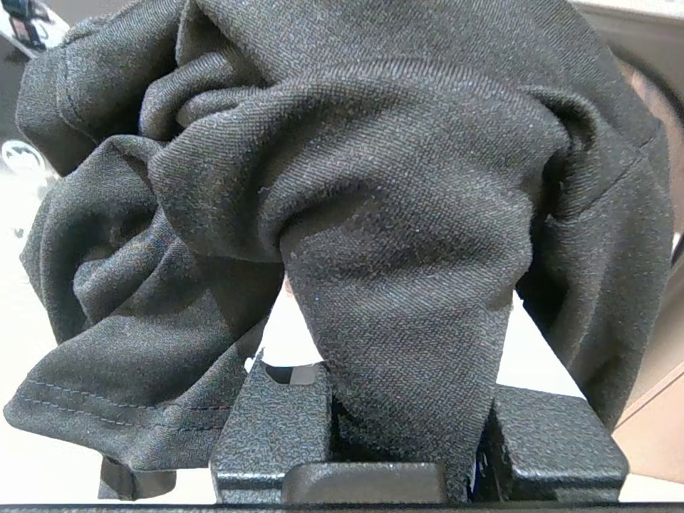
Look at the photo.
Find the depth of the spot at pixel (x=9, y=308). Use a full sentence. Looking through the camera, the spot at pixel (x=9, y=308) is about 927 millimetres away.
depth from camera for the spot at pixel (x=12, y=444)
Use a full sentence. Seen from the camera, the spot at pixel (x=12, y=444) lies at a depth of 907 millimetres.
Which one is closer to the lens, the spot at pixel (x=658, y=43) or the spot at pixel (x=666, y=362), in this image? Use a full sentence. Comparing how far the spot at pixel (x=658, y=43) and the spot at pixel (x=666, y=362) are from the camera, the nearer is the spot at pixel (x=658, y=43).
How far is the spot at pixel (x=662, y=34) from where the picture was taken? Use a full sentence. The spot at pixel (x=662, y=34) has a depth from the camera of 394 millimetres.
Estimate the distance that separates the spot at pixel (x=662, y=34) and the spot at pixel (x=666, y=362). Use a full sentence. The vector from the spot at pixel (x=662, y=34) to the spot at pixel (x=666, y=362) has a length of 562 millimetres.
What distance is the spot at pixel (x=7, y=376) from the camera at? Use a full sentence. The distance from the camera to the spot at pixel (x=7, y=376) is 1004 millimetres.
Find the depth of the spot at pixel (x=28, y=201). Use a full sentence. The spot at pixel (x=28, y=201) has a depth from the camera of 715 millimetres.
